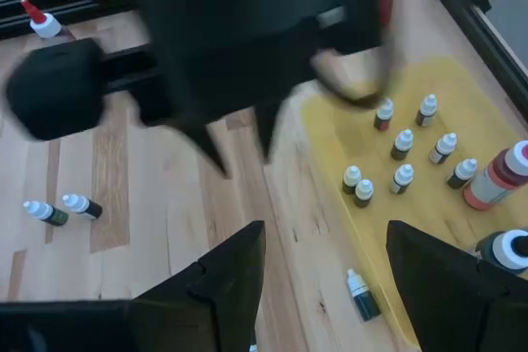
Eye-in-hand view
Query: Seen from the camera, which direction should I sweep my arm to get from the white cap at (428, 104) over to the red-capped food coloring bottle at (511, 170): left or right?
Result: right
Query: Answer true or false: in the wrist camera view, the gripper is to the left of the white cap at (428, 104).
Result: true
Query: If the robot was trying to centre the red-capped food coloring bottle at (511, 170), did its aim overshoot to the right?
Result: no
